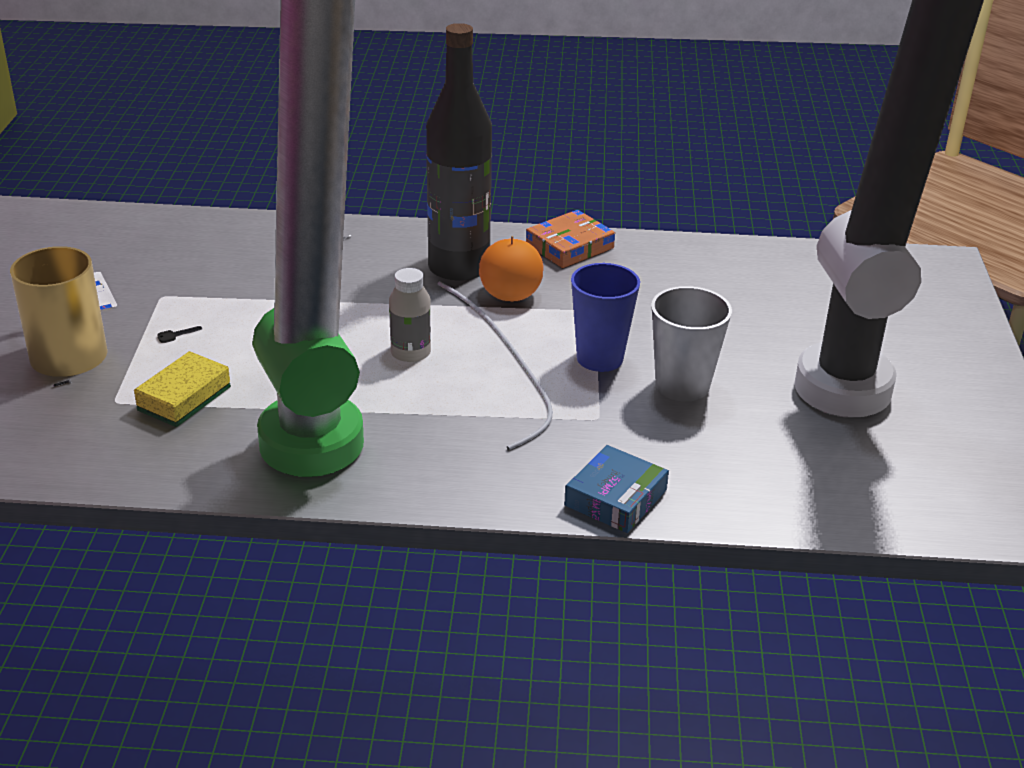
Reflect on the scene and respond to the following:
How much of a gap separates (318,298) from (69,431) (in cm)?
33.3

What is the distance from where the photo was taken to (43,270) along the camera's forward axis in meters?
1.49

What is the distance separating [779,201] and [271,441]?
2.54 metres

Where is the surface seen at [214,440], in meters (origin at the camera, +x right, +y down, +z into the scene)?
(-0.302, 0.057, 1.399)

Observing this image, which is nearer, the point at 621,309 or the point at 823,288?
the point at 621,309

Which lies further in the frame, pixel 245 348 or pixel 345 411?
pixel 245 348

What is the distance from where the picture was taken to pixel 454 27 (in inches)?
59.93

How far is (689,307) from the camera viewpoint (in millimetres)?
1480

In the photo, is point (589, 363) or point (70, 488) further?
point (589, 363)

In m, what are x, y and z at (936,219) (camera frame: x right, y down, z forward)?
(0.805, -0.312, 2.617)

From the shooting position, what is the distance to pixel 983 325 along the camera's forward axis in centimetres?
160.9

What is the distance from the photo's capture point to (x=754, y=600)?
2423mm

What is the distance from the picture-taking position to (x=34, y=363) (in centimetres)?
148.5

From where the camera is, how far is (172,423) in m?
1.41

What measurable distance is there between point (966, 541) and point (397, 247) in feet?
2.56

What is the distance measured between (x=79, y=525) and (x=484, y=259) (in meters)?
0.55

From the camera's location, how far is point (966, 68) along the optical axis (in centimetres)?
273.7

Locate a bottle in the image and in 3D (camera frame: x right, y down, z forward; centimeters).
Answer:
[410, 317], at (-10.9, -7.2, 148.7)
